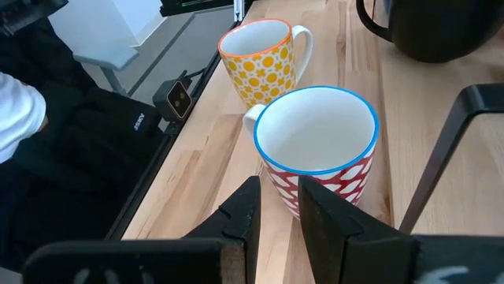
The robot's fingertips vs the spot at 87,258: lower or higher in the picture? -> Higher.
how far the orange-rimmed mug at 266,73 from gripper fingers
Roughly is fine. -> ~20cm.
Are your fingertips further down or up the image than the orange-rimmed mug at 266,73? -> Down.
